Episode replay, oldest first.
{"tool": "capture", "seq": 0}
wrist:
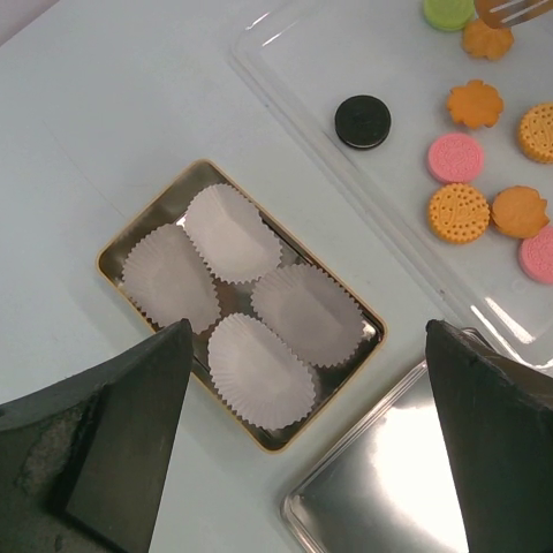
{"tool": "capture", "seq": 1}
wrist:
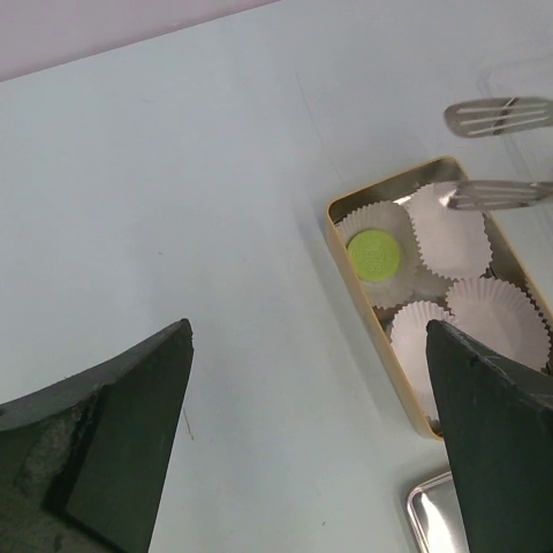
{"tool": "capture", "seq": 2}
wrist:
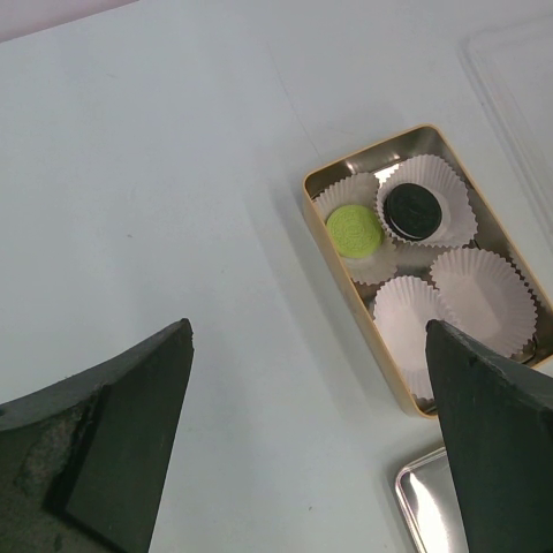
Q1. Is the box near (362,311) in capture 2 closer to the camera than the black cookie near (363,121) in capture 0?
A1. yes

